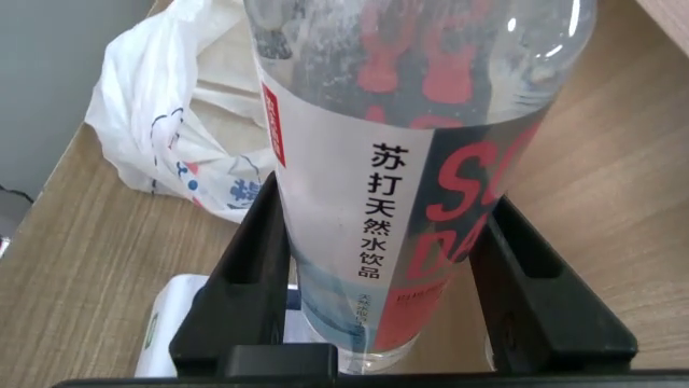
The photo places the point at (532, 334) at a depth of seventy millimetres.
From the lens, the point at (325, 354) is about sixty-one millimetres away.
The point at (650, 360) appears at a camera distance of three hundred eight millimetres.
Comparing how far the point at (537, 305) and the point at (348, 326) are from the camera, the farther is the point at (348, 326).
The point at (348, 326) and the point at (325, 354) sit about forty-eight millimetres from each other.
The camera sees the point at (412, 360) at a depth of two hundred ninety-two millimetres.
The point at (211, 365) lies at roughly sixty-four millimetres from the camera.
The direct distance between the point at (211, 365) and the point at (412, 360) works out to two hundred sixty-five millimetres.
